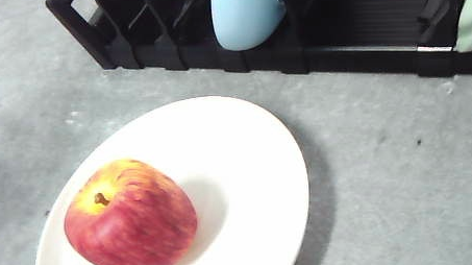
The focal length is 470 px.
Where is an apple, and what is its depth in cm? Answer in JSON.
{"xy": [131, 221], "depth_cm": 27.0}
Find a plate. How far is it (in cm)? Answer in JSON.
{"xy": [223, 148], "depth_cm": 34.6}
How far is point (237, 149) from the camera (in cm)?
34.0
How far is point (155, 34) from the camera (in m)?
0.424
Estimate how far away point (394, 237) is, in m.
0.281
